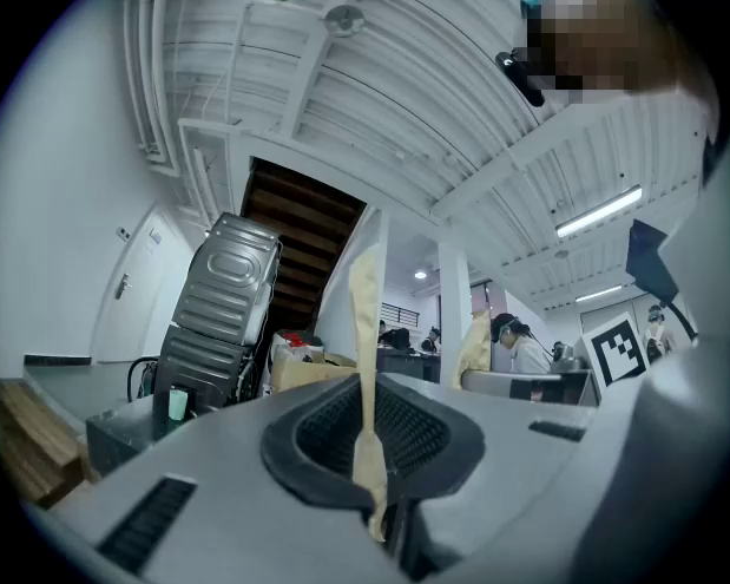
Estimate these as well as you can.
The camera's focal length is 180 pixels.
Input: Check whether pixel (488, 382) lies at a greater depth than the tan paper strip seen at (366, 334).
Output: Yes.
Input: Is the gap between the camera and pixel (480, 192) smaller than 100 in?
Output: Yes.
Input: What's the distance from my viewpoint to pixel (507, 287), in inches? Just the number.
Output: 115.4
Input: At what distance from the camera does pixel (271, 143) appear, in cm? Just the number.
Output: 110.9
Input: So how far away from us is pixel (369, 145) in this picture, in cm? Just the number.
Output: 134.2
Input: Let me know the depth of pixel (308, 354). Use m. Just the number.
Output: 1.104
